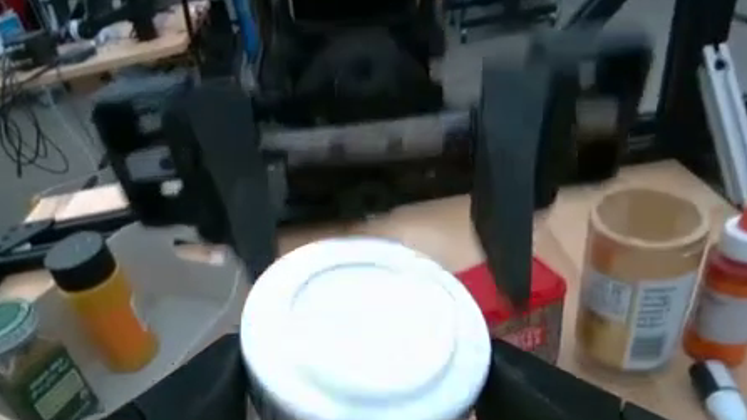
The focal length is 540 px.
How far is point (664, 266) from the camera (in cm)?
28.5
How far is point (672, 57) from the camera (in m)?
0.489
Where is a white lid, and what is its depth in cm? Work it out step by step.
Position in the image: (365, 338)
Edge pixels: (255, 286), (475, 396)
Size in pixels = √((475 − 255)² + (396 − 286)²) = 246 px
Real size ≈ 4.4 cm
Distance = focal length × real size / size in pixels = 540 × 4.4 / 246 = 9.7 cm
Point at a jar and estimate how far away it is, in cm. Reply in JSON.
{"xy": [34, 373], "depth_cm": 35.6}
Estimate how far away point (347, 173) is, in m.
0.205
